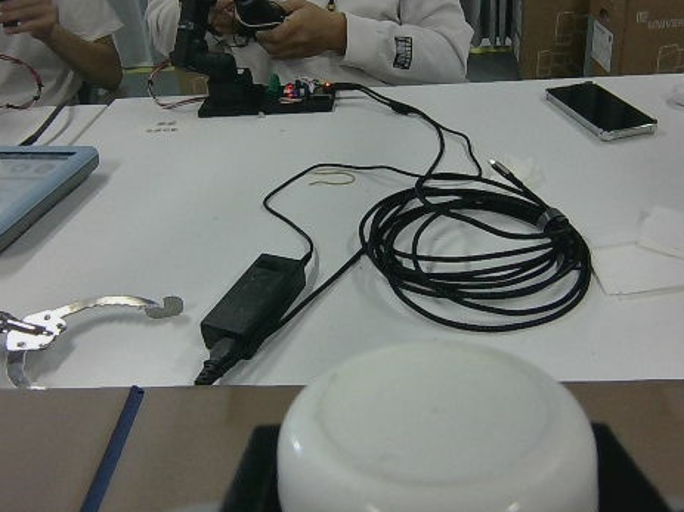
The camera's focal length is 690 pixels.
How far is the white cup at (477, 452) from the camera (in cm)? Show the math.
Physical span ≈ 5.6 cm
Opposite edges: (278, 452), (594, 452)
Apparent span = 594 - 278 = 316 px
Depth = focal length × physical span / apparent span = 690 × 5.6 / 316 = 12.2 cm
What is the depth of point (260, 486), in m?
0.13
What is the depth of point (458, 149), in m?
0.86
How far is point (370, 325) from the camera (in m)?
0.59
